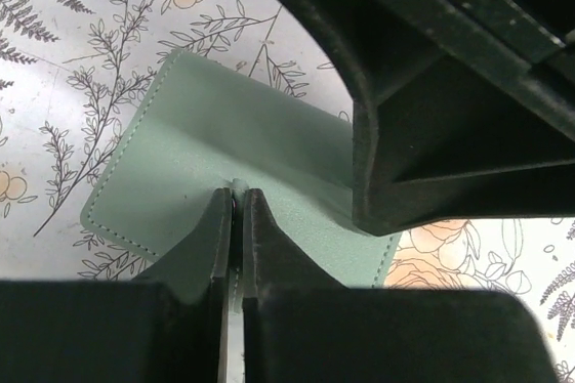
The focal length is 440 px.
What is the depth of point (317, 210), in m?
0.157
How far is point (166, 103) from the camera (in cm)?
16.1
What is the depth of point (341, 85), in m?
0.183
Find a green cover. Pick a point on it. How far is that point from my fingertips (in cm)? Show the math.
Where the fingertips would meet: pixel (240, 197), depth ≈ 14.9 cm
Green cover: pixel (218, 131), depth ≈ 16.1 cm
Forward = object depth - fingertip depth = 16.1 - 14.9 = 1.2 cm
Right of the fingertips ≈ -0.8 cm
Down from the fingertips ≈ -2.3 cm
Distance = √(forward² + right² + down²) = √(1.2² + (-0.8)² + (-2.3)²) = 2.7 cm
